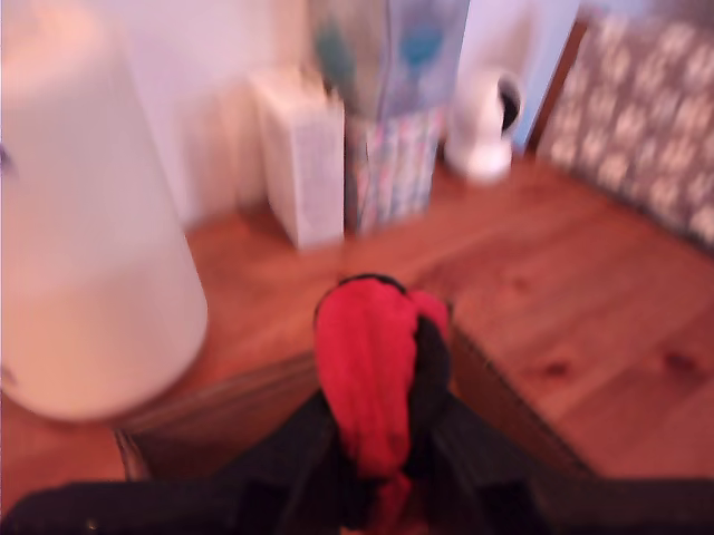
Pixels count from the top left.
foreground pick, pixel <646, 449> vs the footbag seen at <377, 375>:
the footbag seen at <377, 375>
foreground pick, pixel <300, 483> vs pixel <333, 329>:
pixel <300, 483>
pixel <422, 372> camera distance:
9.7 cm
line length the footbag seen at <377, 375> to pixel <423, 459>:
1.8 cm
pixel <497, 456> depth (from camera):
8.3 cm
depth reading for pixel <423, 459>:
9.2 cm
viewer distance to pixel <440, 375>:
9.8 cm
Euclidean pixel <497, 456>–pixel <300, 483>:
3.2 cm
